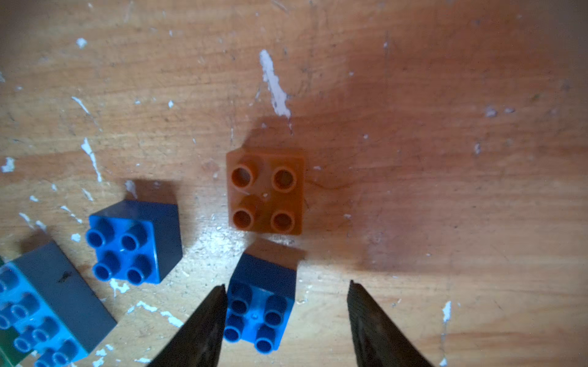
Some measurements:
Question: Range to the dark blue square brick @ [133, 232]? Give it in m.
Answer: 0.09

Question: If I wanted my jaws lined up with the dark blue square brick @ [133, 232], how far would I slide sideways? Give it in m.
Answer: 0.07 to the left

Question: How far should the fingers shift up or down, in the wrist frame, to be in line with the dark blue square brick @ [133, 232]? Give it in m.
Answer: 0.03 up

